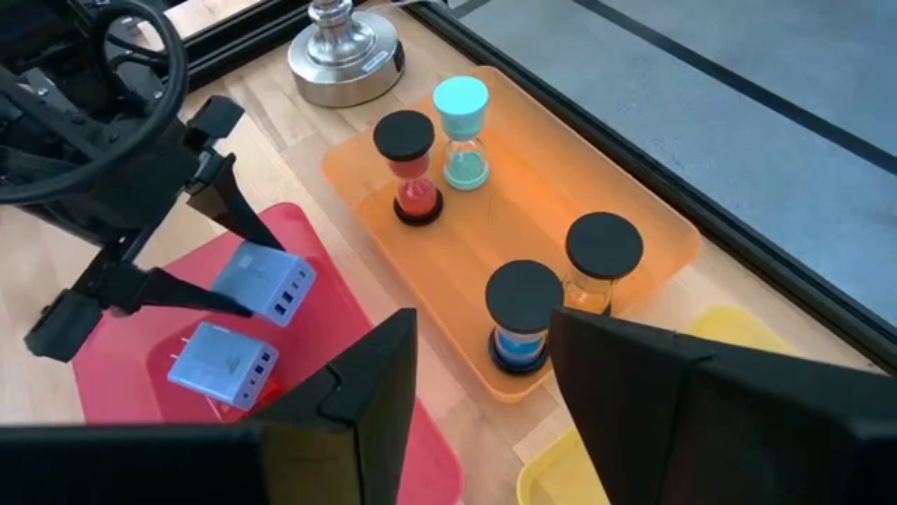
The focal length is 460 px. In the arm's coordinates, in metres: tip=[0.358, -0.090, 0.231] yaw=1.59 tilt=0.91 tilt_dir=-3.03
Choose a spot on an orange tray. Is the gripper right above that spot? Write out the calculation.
Orange tray: at (555, 181)
Where the gripper would land: (502, 459)
Error right in the image ≈ 0.065 m
Error up in the image ≈ 0.241 m
Image right, in the arm's axes = (cos(yaw), sin(yaw)) = (cos(1.59), sin(1.59)) = (-0.019, 1.000)
Image up, in the arm's axes = (-sin(yaw), cos(yaw)) = (-1.000, -0.019)
Move = error right × image right + error up × image up = 0.065 × (-0.019, 1.000) + 0.241 × (-1.000, -0.019) = (-0.242, 0.060) m
Goal = tip + move = (0.358, -0.090) + (-0.242, 0.060) = (0.116, -0.030) m
Distance to move = √((-0.242)² + 0.060²) = 0.249 m
Lined up (within 0.02 m)? 0.249 ≥ 0.02, so no
